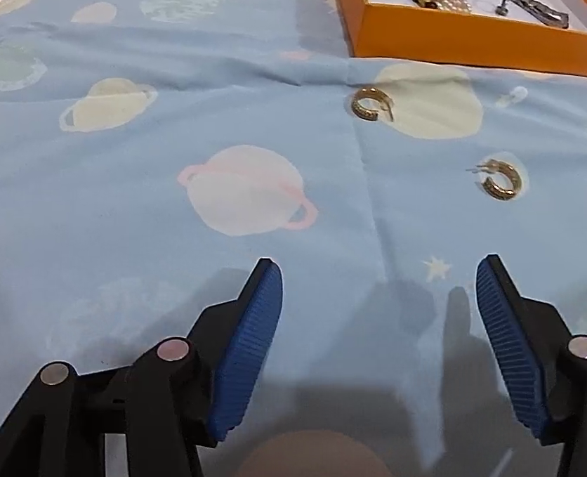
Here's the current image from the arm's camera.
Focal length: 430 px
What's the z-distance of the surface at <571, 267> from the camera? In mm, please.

Roughly 144 mm from the viewpoint.

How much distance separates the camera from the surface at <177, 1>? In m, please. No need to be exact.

It's roughly 0.22 m from the lens.

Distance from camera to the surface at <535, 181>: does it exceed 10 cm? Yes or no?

Yes.

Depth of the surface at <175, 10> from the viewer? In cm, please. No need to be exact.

It's about 22 cm away.

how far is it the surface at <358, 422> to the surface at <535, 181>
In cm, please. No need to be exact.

roughly 13 cm

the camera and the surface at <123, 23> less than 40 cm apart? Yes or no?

Yes.

